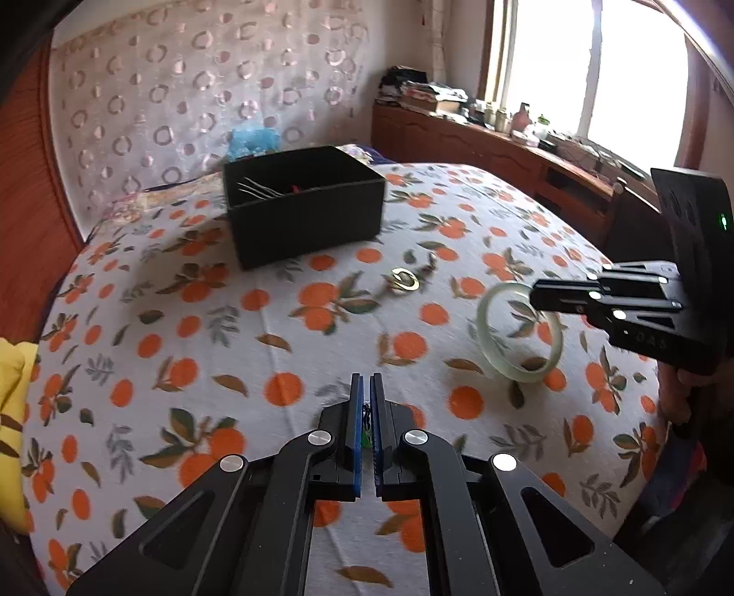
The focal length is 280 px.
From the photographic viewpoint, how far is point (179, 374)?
0.14 m

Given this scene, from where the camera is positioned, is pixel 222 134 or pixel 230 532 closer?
pixel 230 532

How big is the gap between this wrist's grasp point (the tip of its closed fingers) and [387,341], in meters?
0.05

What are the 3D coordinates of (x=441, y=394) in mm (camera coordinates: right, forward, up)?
(41, 149, -46)

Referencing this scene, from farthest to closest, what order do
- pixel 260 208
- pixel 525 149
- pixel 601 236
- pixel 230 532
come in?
pixel 525 149 > pixel 601 236 > pixel 260 208 > pixel 230 532

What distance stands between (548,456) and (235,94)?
86.72 inches

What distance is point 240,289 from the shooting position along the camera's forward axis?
193mm

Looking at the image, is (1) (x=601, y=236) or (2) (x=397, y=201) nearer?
(2) (x=397, y=201)

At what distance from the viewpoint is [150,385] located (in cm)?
13.3

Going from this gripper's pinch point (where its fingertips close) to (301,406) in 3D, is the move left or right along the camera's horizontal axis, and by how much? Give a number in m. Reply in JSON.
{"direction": "left", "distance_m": 0.033}

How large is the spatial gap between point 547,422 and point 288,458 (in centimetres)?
15.0

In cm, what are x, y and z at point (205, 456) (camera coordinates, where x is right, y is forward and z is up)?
(-8.2, 11.3, -7.3)

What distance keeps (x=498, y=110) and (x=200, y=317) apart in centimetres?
187.6

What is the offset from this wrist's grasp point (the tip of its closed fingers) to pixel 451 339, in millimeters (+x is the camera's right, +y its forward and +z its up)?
(55, 45, 17)

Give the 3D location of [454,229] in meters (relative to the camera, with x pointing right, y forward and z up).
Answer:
(0.091, 0.272, 0.086)

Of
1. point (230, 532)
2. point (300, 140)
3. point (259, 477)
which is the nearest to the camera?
point (230, 532)

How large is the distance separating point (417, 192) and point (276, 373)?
11.10 inches

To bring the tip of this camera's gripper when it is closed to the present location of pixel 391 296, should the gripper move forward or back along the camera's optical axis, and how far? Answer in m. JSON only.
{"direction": "forward", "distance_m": 0.067}

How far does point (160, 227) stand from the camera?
25.6 cm

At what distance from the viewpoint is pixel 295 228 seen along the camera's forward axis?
0.20 meters

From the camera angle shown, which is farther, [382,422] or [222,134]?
[222,134]

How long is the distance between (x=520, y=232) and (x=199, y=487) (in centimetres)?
35.4

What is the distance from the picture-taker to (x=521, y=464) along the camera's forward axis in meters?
0.06

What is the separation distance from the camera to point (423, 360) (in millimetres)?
163

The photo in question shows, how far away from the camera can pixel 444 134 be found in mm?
1406

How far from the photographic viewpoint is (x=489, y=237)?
270mm

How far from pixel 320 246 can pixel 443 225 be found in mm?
132
